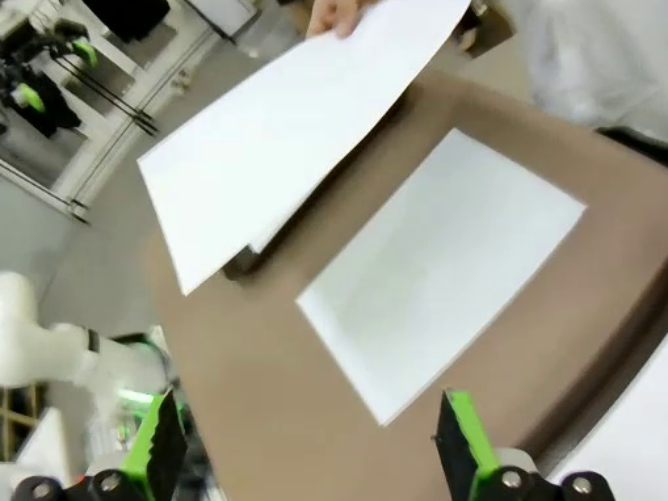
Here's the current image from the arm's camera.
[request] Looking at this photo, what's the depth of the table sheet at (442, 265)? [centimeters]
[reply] 49.1 cm
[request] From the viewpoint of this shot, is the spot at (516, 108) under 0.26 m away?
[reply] nope
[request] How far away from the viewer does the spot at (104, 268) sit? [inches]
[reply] 129.9 in
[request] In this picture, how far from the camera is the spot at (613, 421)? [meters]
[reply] 0.313 m
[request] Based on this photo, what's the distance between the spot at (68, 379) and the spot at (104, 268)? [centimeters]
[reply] 281.9 cm
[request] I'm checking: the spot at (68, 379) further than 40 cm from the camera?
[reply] yep
